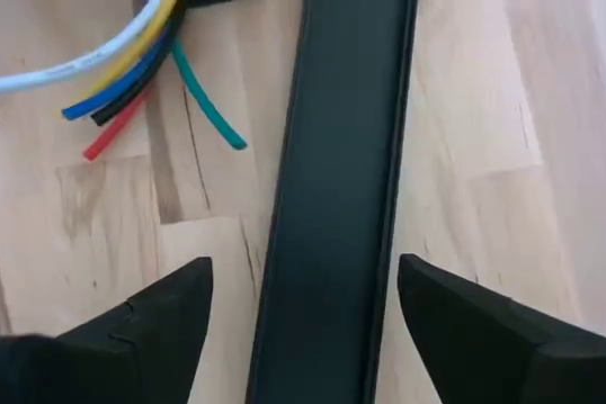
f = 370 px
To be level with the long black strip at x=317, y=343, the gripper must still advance 2.4cm.
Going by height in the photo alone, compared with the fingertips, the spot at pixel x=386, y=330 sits lower.
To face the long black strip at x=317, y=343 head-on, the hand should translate 0.8cm right and 5.0cm down.
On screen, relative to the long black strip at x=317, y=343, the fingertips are higher.
